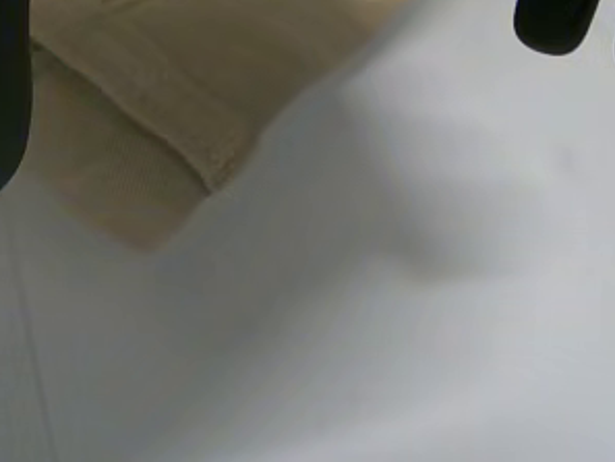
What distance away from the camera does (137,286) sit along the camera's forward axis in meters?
0.151

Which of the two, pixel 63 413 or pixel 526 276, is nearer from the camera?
pixel 63 413

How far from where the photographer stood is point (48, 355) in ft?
0.445

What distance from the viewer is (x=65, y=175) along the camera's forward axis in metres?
0.150

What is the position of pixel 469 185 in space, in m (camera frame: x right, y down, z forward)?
(0.046, -0.013, 0.228)

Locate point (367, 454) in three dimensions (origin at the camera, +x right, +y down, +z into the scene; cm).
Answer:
(1.2, 4.4, 16.7)

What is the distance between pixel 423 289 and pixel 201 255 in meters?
0.061

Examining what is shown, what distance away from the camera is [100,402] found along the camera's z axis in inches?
5.41

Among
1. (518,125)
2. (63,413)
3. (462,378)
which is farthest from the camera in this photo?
(518,125)

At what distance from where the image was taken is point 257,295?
0.167 m

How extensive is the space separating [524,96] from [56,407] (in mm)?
196

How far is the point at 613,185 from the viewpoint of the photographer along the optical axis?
28.6cm

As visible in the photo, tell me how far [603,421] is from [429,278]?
65 millimetres

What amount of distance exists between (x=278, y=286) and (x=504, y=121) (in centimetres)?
11.9

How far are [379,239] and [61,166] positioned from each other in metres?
0.079

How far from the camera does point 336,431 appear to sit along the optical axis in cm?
16.4

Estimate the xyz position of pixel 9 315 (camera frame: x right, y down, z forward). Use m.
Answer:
(-0.047, 0.013, 0.135)

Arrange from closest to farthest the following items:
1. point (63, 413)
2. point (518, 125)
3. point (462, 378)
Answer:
point (63, 413)
point (462, 378)
point (518, 125)

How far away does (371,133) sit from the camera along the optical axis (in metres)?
0.213

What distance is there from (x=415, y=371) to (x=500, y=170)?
82mm

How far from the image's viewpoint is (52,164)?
0.149 metres

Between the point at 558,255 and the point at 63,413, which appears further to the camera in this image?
the point at 558,255
